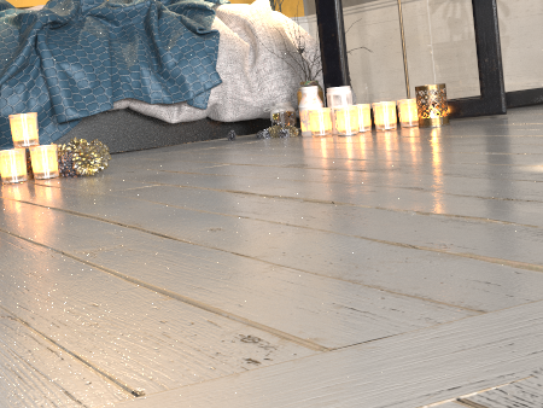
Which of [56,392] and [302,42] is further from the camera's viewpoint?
[302,42]

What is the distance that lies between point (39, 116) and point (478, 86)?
5.13 feet

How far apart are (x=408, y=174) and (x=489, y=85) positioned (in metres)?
1.68

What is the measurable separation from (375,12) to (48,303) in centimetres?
280

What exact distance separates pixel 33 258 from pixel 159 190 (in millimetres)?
862

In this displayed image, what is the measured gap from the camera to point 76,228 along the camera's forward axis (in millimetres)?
1824

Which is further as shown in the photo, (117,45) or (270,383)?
(117,45)

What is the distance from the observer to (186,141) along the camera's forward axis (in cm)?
419

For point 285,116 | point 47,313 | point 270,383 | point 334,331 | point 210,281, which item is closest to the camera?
point 270,383

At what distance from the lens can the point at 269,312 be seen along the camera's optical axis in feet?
3.32

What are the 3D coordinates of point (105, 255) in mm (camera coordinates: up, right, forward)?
(-71, -232, 1491)

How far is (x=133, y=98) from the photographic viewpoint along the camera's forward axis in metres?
3.97

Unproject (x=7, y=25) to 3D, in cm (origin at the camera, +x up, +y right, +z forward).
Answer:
(66, -98, 392)

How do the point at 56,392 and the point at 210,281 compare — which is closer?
the point at 56,392

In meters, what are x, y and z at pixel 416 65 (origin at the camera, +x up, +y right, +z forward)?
(0.49, 0.52, 3.78)

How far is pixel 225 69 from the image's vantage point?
4.07 m

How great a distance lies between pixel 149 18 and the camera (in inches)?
162

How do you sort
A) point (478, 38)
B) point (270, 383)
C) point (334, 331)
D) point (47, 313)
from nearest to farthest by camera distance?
1. point (270, 383)
2. point (334, 331)
3. point (47, 313)
4. point (478, 38)

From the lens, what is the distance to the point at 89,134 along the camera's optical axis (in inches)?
158

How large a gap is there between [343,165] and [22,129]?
1.03 meters

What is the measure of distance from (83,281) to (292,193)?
747 millimetres

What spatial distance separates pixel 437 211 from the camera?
60.8 inches

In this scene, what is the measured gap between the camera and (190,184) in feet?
7.97
